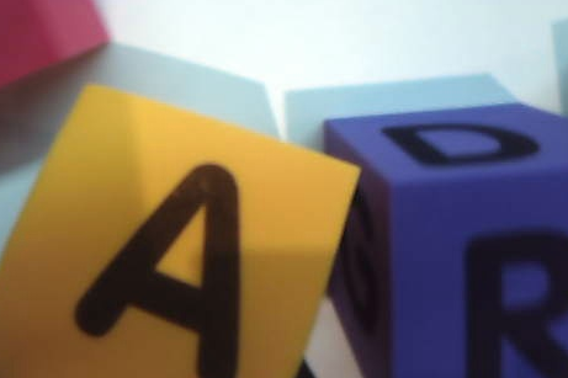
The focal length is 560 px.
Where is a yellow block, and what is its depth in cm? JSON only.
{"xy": [138, 165], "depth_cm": 8.6}
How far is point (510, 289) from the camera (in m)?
0.095
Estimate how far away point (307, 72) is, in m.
0.139
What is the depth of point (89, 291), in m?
0.079
